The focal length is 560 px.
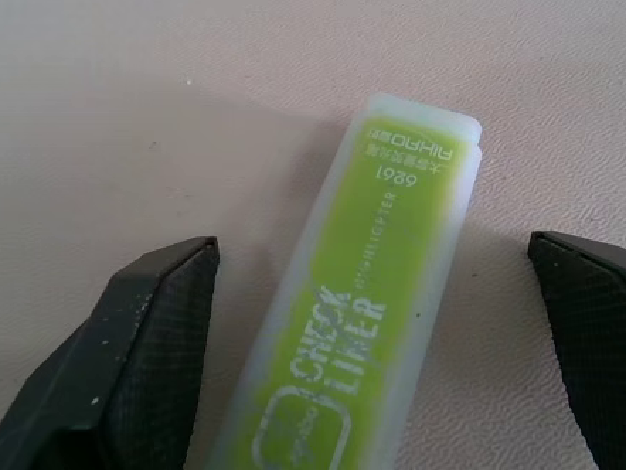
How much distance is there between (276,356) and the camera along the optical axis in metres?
0.08

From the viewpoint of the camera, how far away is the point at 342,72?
0.416 ft

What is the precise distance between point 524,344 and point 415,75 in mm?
64

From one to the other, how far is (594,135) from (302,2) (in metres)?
0.08

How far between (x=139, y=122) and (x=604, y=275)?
0.10 m

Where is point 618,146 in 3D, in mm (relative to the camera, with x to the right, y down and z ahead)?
(63, -18, 113)

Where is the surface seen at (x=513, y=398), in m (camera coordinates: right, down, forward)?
(0.033, 0.027, 0.091)

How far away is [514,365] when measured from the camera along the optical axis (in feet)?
0.31

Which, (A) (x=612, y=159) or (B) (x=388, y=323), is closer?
(B) (x=388, y=323)

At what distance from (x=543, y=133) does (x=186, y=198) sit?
7.5 centimetres

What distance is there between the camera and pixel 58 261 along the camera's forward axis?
0.351 feet

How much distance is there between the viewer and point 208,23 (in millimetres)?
137

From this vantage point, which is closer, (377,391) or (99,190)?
(377,391)

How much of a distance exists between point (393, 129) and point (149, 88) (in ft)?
0.20

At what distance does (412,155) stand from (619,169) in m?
0.05

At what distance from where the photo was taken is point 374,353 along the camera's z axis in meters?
0.08

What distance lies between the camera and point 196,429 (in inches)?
3.71

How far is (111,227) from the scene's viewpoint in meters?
0.11

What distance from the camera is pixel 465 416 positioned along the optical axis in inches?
3.54

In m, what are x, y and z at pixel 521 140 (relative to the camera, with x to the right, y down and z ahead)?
(0.044, -0.020, 0.116)

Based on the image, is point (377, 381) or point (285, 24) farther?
point (285, 24)
